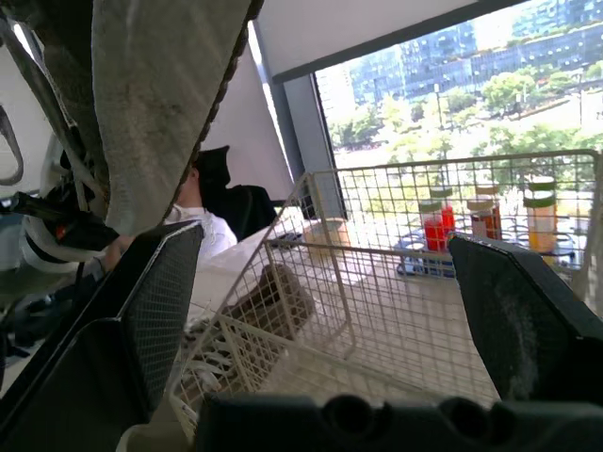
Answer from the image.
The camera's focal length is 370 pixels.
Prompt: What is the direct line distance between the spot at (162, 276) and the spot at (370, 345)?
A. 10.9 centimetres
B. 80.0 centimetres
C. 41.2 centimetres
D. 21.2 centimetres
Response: C

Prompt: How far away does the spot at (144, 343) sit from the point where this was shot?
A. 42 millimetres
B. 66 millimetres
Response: B

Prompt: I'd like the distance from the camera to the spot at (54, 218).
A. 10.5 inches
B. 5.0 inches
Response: A

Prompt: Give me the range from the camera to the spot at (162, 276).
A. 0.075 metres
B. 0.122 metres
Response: A

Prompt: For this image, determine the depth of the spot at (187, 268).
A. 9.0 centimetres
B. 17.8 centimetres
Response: A

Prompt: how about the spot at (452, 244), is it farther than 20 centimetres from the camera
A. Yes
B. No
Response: B

